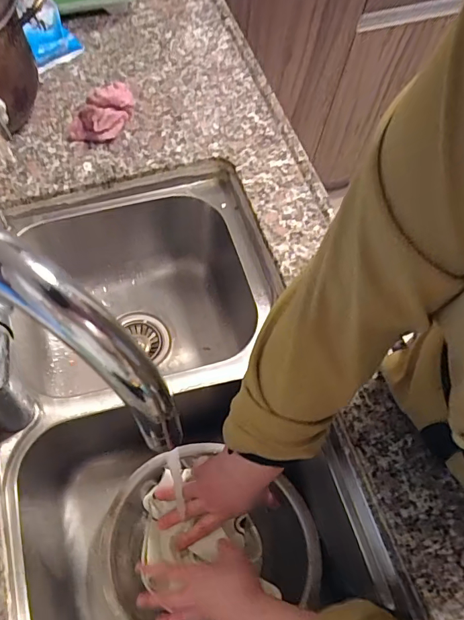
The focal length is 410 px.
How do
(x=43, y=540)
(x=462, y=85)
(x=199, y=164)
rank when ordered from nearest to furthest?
(x=462, y=85), (x=43, y=540), (x=199, y=164)

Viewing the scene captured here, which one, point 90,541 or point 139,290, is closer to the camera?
point 90,541

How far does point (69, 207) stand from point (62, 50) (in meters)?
0.304

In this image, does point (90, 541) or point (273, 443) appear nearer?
point (273, 443)

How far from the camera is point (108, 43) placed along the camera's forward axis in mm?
802

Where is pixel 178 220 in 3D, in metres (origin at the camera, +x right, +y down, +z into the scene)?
(-0.096, -0.127, 0.703)

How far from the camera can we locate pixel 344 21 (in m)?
1.298

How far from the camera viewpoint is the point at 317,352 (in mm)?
304

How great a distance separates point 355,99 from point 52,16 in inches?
38.14

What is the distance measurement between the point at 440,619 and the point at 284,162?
58.2 cm

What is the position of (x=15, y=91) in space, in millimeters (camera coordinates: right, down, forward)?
(-316, -294, 624)

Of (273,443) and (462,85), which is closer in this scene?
(462,85)

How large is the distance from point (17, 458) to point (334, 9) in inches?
51.17

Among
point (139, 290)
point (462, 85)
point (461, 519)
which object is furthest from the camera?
point (139, 290)

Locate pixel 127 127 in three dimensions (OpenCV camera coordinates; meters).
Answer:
(-0.168, -0.256, 0.677)

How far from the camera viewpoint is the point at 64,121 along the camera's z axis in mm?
675

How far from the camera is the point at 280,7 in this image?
1186 millimetres

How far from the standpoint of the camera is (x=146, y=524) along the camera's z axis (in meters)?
0.522

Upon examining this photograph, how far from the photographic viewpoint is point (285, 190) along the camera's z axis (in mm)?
636

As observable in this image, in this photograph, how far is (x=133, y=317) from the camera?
0.724 metres

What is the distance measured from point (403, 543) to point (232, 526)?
20.8 cm

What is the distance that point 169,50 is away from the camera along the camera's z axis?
79.5cm

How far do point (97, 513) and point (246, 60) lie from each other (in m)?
0.762
